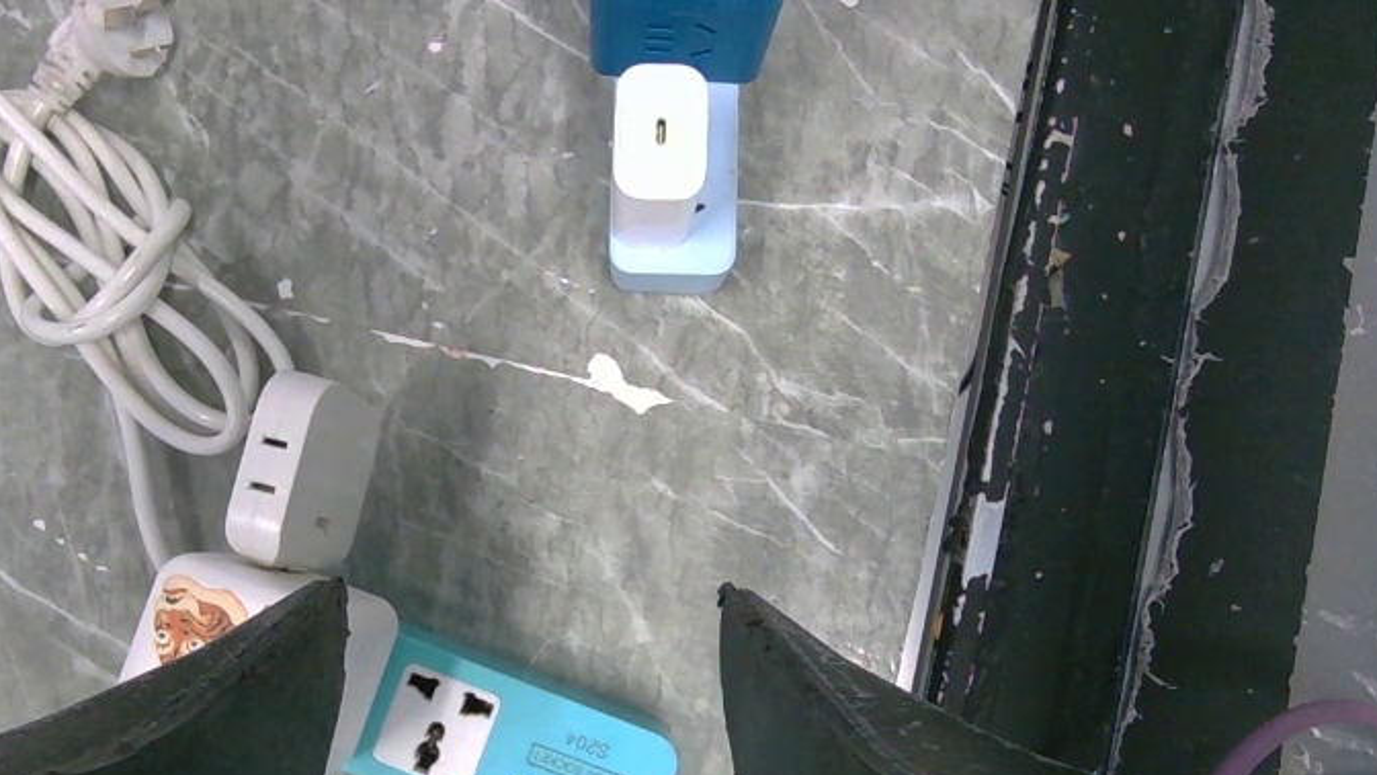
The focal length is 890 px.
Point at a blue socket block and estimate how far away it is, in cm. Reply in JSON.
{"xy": [488, 743], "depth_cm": 28.9}
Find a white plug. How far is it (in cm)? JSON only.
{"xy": [662, 91], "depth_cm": 26.6}
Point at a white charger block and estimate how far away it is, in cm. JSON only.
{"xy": [210, 593], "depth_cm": 23.5}
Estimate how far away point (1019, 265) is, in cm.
32.8
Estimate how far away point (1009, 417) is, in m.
0.32
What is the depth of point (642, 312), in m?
0.33
